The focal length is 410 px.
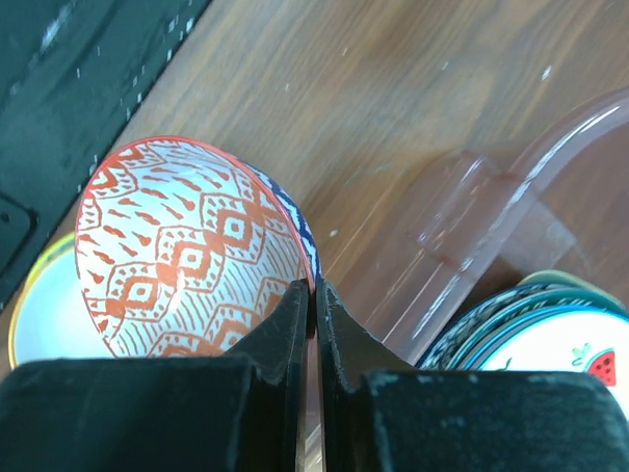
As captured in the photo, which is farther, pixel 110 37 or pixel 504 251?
pixel 504 251

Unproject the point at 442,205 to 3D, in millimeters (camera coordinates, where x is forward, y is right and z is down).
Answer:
(327, 102, -25)

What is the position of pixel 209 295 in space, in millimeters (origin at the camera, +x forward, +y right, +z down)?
(185, -48, 27)

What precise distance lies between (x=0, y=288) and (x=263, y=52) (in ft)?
0.785

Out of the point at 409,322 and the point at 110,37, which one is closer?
the point at 409,322

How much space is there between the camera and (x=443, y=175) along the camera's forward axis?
12.71 inches

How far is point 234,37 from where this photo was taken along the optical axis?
275 millimetres

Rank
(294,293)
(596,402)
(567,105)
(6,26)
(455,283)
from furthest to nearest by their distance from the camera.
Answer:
(567,105), (6,26), (455,283), (294,293), (596,402)

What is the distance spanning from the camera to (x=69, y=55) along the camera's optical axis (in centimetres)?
25.5

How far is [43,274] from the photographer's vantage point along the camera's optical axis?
8.53 inches

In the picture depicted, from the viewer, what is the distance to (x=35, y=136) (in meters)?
0.260

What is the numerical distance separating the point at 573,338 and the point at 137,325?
0.292m

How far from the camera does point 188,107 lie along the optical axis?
0.278m

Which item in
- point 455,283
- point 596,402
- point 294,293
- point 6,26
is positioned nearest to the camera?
point 596,402

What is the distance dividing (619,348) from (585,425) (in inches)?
13.88

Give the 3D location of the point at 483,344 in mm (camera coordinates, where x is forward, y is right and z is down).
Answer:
(274, 115, 74)

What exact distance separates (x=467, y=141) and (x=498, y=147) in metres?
0.029

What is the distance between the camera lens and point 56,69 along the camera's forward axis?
0.255 meters

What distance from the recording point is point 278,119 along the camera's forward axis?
0.954 feet

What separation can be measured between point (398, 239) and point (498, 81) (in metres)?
0.146

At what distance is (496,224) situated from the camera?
0.534 ft

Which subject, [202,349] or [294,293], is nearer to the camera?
[294,293]

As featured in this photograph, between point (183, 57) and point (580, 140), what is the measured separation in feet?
0.775
